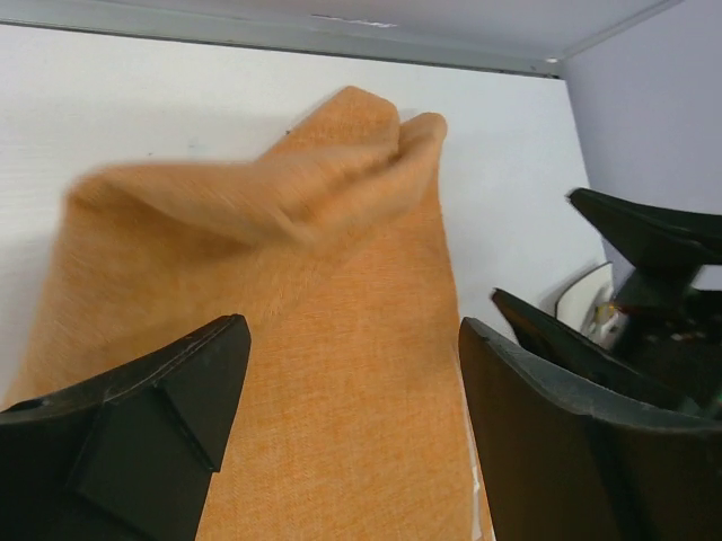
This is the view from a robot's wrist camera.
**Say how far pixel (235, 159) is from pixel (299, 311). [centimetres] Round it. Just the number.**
12

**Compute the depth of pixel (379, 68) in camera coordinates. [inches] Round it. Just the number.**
17

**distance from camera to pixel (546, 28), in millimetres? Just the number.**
582

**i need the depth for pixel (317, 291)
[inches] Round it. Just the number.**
13

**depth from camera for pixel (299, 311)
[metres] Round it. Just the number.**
0.32

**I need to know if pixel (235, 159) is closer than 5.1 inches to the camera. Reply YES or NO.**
NO

